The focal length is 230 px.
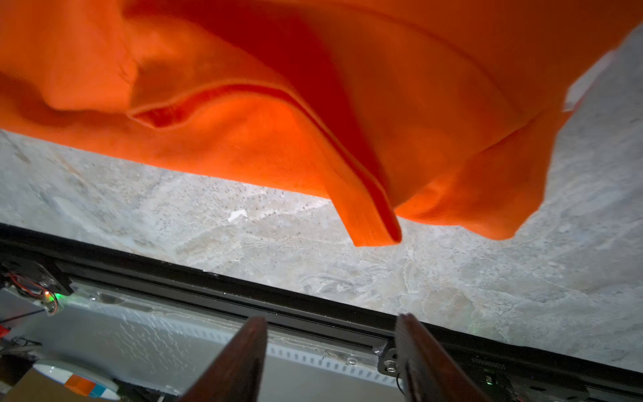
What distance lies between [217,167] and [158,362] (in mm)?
494

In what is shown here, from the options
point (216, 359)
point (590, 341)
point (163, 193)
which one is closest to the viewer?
point (216, 359)

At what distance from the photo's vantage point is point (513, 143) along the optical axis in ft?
0.33

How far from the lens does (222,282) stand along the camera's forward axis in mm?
240

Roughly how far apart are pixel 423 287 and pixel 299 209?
4.83 inches

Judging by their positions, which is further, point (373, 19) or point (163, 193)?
point (163, 193)

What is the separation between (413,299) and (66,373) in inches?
31.51

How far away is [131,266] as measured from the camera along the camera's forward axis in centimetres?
25.0

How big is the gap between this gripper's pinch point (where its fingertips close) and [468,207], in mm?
89

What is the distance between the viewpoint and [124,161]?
0.550 ft

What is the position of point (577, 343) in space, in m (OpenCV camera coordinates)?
(0.228, 0.123, 0.204)

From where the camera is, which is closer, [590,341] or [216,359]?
[216,359]

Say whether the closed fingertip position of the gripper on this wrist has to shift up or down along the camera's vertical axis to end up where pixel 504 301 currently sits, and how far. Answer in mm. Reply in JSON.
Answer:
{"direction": "down", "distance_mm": 29}

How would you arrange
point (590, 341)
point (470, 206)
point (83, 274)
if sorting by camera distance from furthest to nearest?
point (83, 274), point (590, 341), point (470, 206)

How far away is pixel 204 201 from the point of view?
0.578 feet

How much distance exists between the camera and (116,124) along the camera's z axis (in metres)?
0.13

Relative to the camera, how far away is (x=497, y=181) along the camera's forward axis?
0.11 meters

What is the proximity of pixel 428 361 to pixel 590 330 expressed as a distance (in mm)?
234

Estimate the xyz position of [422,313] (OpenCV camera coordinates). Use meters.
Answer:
(0.090, 0.100, 0.211)

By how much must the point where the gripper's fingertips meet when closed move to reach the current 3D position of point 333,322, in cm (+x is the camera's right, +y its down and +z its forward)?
(0.7, 7.0, 14.1)

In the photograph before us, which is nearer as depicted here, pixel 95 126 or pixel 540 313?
pixel 95 126

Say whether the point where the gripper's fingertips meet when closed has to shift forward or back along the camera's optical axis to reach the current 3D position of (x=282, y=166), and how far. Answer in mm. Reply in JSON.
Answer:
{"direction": "forward", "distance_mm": 37}

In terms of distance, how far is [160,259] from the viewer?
0.23 m

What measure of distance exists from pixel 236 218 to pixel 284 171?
0.07 m

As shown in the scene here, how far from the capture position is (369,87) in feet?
0.34

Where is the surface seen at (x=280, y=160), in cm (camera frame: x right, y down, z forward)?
(-2.7, -2.0, 13.1)

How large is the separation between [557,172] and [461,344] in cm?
18.0
